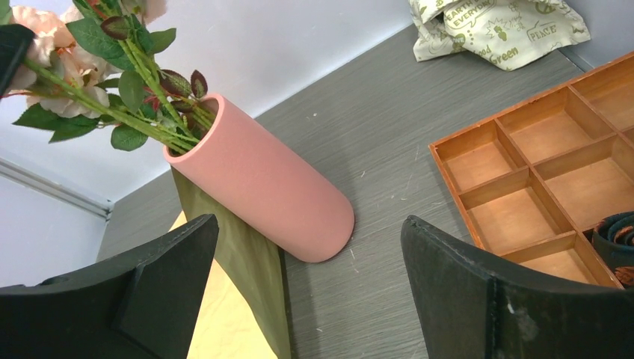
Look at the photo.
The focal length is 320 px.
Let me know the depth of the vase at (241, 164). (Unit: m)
Its depth is about 0.330 metres.

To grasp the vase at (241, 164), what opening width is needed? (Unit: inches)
The vase at (241, 164): about 4.0 inches.

